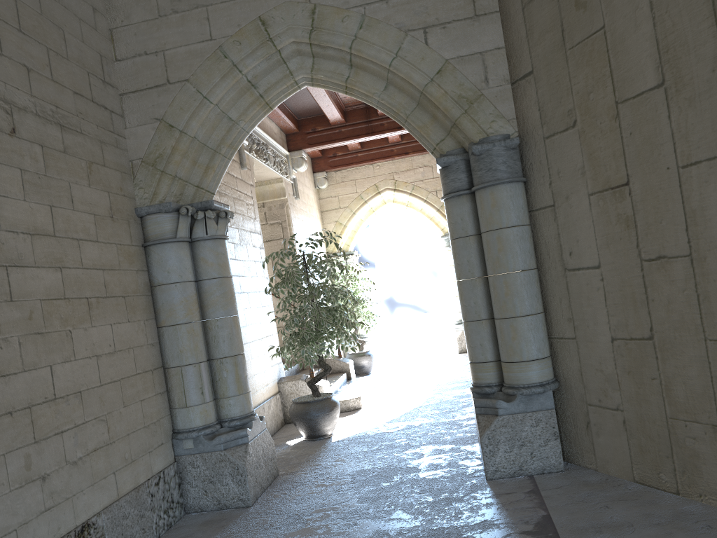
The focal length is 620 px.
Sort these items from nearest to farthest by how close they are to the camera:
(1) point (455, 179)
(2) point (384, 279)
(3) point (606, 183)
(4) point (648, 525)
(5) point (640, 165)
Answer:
(4) point (648, 525), (5) point (640, 165), (3) point (606, 183), (1) point (455, 179), (2) point (384, 279)

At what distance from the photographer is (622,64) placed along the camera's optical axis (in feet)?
8.54

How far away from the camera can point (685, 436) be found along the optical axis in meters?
2.58

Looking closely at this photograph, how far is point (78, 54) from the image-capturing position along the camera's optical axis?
3.12 m

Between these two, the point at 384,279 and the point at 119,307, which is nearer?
the point at 119,307

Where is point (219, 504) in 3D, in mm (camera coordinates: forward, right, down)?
(3445, -772, 1144)

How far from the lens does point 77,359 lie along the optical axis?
2.73 meters

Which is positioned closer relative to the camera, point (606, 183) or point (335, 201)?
point (606, 183)

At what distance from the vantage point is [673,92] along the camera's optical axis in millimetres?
2391

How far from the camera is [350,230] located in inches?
366

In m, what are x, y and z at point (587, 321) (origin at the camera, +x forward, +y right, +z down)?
(3.02, 1.12, 0.12)

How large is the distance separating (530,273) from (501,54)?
114 centimetres

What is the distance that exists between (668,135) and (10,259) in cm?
261

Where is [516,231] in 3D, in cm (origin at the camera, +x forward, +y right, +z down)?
(319, 81, -34)

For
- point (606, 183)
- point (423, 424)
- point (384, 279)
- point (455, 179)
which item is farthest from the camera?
point (384, 279)

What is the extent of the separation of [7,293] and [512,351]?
7.62 ft

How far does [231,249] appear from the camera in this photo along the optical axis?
16.4ft

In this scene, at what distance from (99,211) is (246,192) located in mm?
2596

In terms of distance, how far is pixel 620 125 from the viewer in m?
2.66

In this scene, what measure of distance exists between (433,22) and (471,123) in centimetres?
57

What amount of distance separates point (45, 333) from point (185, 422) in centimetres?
112

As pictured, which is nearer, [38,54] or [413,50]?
[38,54]

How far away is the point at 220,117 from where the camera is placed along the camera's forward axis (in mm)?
3536
